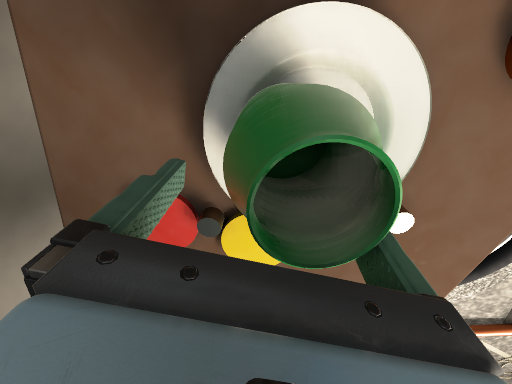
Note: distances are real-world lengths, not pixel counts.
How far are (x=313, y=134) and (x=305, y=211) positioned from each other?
0.097 meters

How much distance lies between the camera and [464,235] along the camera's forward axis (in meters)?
0.269

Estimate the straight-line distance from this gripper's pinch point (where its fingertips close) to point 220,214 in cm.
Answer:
12.2

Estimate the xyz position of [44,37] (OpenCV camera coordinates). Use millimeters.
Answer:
(-180, -131, 189)

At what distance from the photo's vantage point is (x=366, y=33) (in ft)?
0.538

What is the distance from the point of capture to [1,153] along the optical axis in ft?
1.955

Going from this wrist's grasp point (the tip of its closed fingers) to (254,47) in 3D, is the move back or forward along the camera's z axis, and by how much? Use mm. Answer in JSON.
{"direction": "forward", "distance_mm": 19}

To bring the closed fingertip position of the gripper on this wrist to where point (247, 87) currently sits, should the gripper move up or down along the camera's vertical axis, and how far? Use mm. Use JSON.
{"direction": "up", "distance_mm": 88}

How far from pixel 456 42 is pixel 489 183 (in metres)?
0.151

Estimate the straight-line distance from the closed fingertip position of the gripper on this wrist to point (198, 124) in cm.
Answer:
11.3

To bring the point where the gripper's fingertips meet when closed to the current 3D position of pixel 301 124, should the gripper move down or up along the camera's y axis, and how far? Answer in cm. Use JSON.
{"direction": "up", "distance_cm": 2.6}

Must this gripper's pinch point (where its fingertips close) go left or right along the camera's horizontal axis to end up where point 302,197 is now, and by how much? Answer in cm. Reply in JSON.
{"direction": "right", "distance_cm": 3.2}

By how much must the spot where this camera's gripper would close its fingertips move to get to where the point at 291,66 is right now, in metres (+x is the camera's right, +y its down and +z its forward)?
(0.022, -0.103, 0.030)

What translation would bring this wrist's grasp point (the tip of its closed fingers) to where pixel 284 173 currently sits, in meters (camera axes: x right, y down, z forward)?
(0.022, -0.019, 0.072)

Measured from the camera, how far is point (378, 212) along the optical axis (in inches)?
3.80

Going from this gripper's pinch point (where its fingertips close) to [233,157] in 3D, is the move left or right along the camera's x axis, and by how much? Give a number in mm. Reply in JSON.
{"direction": "left", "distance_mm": 18}

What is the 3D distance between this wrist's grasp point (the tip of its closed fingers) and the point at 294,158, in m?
0.080

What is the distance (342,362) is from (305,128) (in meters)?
0.071

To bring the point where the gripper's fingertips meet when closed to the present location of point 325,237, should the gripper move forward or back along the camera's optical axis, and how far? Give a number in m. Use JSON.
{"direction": "back", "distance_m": 0.031}

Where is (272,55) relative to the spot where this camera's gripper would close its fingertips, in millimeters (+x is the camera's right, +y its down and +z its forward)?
(6, -107, 22)
